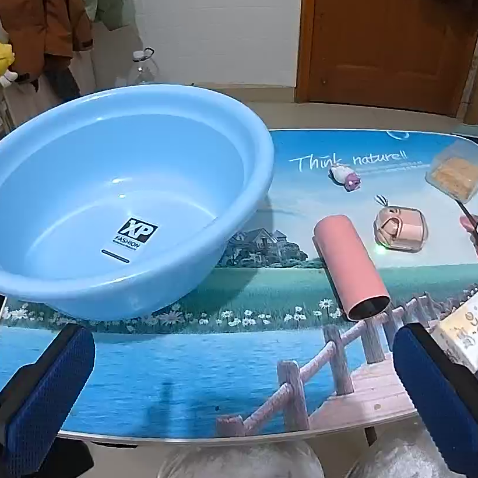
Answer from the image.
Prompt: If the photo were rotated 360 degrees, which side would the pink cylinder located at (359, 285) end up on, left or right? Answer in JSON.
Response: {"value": "right"}

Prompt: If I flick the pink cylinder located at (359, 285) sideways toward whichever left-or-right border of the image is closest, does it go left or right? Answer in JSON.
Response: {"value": "right"}

